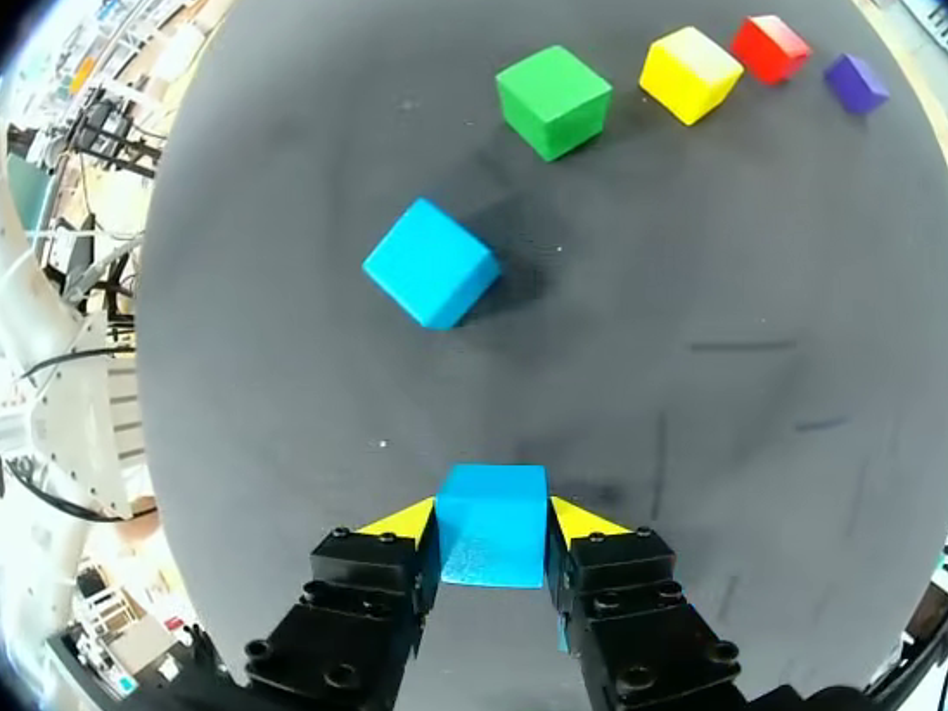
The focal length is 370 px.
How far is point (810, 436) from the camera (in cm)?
12.0
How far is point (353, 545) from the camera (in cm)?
7.3
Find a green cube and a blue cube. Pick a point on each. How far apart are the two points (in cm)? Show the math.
Green cube: at (554, 101), depth ≈ 9.6 cm
Blue cube: at (431, 265), depth ≈ 10.4 cm
Difference across the image ≈ 6.9 cm
Depth difference = 10.4 − 9.6 = 0.8 cm
Distance = √(difference across the image² + depth difference²) = √(6.9² + 0.8²) = 6.9 cm
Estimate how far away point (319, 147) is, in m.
0.136
